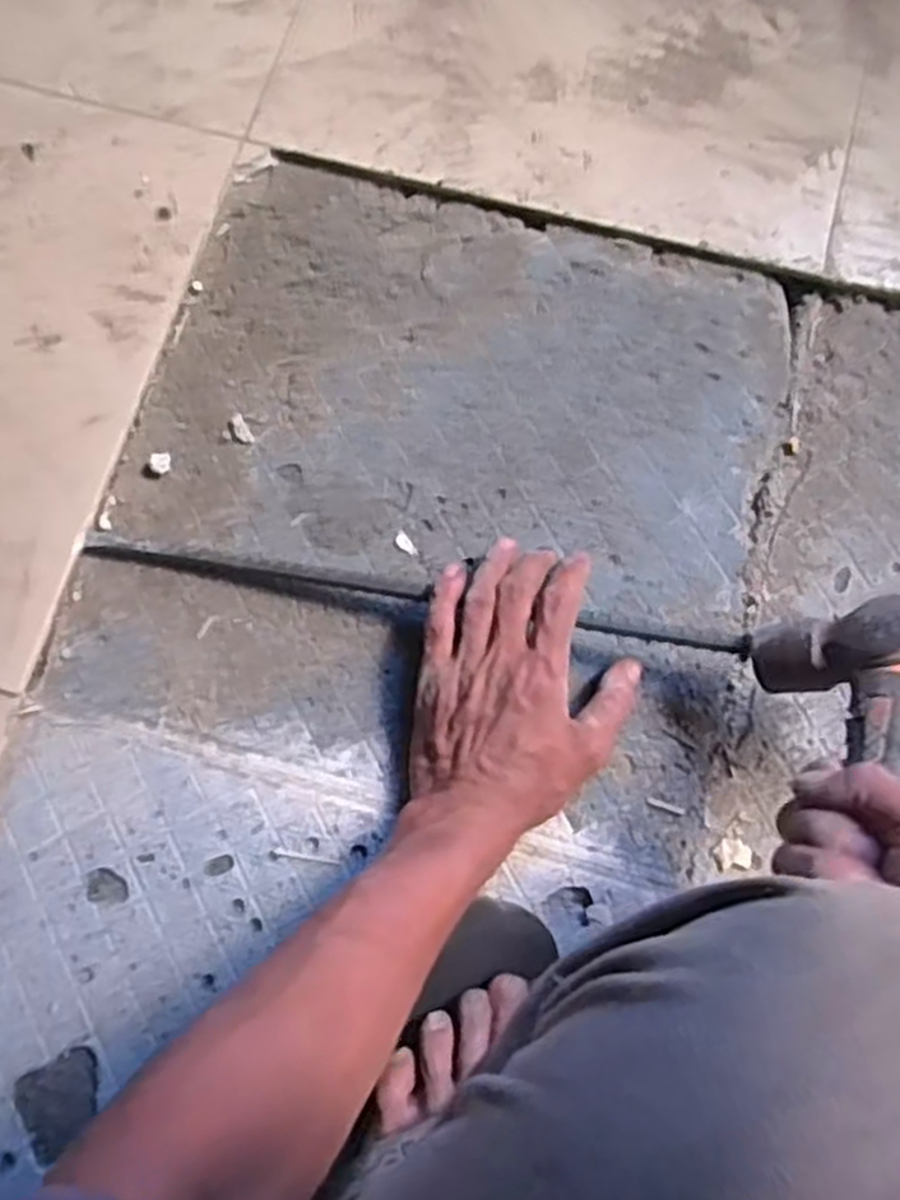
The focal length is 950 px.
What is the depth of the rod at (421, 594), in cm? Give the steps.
Edge pixels: (83, 544), (747, 644)
True span ≈ 39.0 cm
Apparent span = √((747 - 83)² + (644 - 544)²) = 671 px
Depth = focal length · true span / apparent span = 950 · 39.0 / 671 = 55.2 cm
